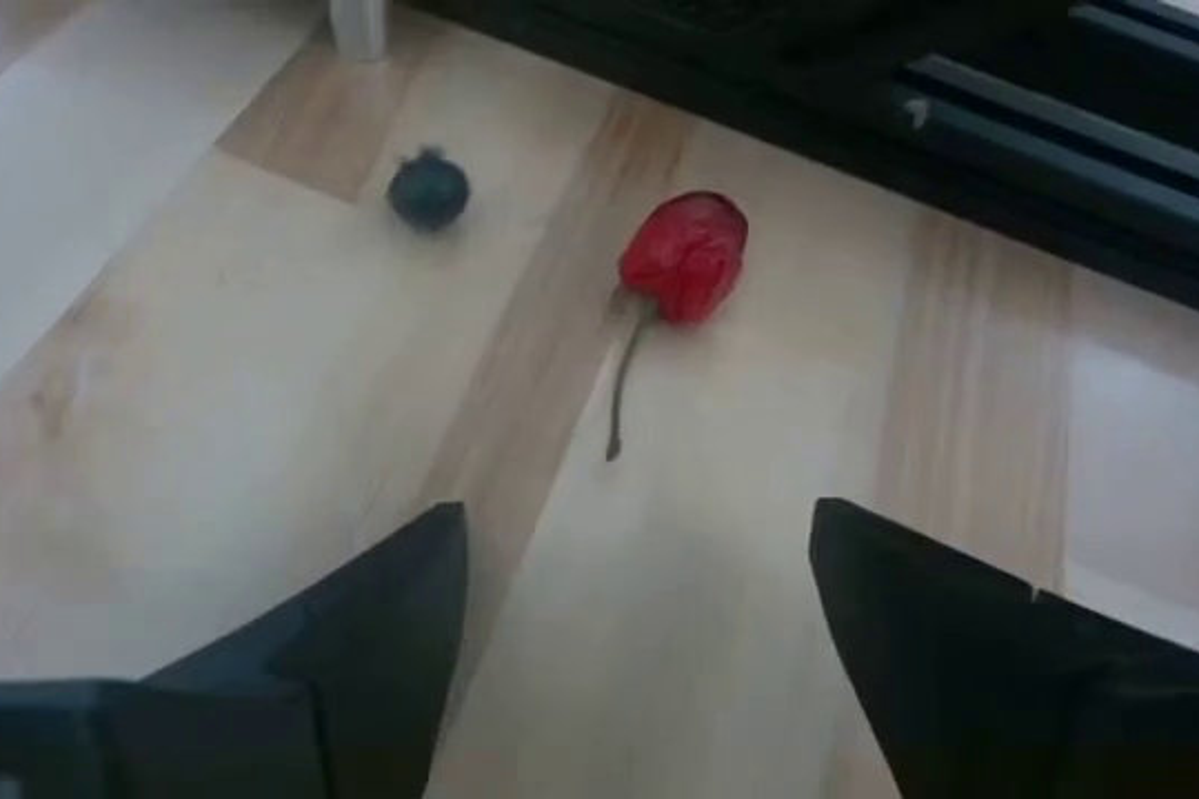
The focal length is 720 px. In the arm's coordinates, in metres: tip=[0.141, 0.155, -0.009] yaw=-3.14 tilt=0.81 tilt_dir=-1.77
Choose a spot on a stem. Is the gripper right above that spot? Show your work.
Stem: pixel (631, 373)
Going straight down, the gripper lands at: (626, 539)
Gap right in the image ≈ 0.002 m
Gap up in the image ≈ 0.031 m
Image right, in the arm's axes = (cos(yaw), sin(yaw)) = (cos(-3.14), sin(-3.14)) = (-1.000, -0.002)
Image up, in the arm's axes = (-sin(yaw), cos(yaw)) = (0.002, -1.000)
Move = gap right × image right + gap up × image up = 0.002 × (-1.000, -0.002) + 0.031 × (0.002, -1.000) = (-0.002, -0.031) m
Goal = tip + move = (0.141, 0.155) + (-0.002, -0.031) = (0.139, 0.124) m
Length of the move = √((-0.002)² + (-0.031)²) = 0.031 m
Lined up (within 0.02 m)? 0.031 ≥ 0.02, so no
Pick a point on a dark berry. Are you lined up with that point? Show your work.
Dark berry: pixel (431, 191)
Going straight down, the gripper lands at: (626, 539)
Gap right in the image ≈ -0.037 m
Gap up in the image ≈ 0.060 m
Image right, in the arm's axes = (cos(yaw), sin(yaw)) = (cos(-3.14), sin(-3.14)) = (-1.000, -0.002)
Image up, in the arm's axes = (-sin(yaw), cos(yaw)) = (0.002, -1.000)
Move = gap right × image right + gap up × image up = -0.037 × (-1.000, -0.002) + 0.060 × (0.002, -1.000) = (0.037, -0.060) m
Goal = tip + move = (0.141, 0.155) + (0.037, -0.060) = (0.178, 0.095) m
Length of the move = √(0.037² + (-0.060)²) = 0.070 m
Lined up (within 0.02 m)? 0.070 ≥ 0.02, so no
